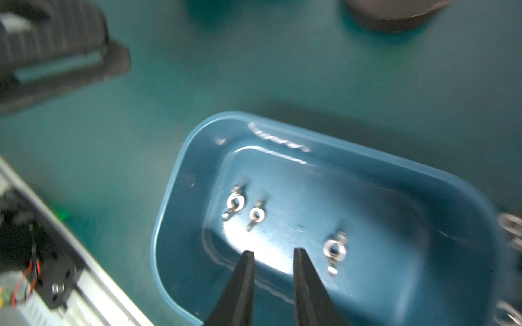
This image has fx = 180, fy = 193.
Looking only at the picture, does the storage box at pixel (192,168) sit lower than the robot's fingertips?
No.
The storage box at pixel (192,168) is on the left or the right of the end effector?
Left.
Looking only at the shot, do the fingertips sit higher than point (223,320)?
Yes.
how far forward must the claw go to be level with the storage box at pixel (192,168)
4.1 inches.
